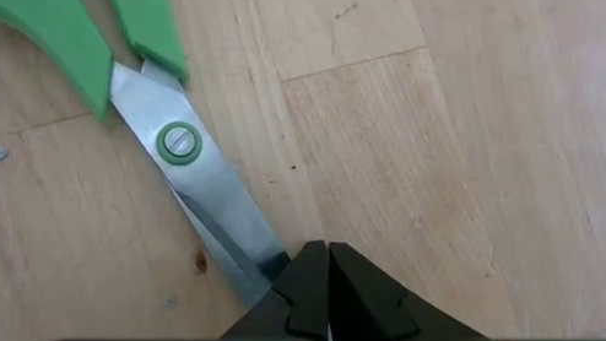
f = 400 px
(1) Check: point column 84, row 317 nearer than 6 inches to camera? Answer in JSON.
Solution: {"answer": true}
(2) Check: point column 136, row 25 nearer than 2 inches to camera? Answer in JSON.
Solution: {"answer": false}
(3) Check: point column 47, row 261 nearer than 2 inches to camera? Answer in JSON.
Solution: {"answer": false}
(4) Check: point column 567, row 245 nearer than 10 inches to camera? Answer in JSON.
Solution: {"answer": true}
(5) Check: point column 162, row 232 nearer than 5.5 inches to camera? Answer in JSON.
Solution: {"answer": true}
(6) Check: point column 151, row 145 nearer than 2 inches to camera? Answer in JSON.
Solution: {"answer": false}
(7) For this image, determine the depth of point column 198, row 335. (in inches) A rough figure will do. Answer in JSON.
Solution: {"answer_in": 4}
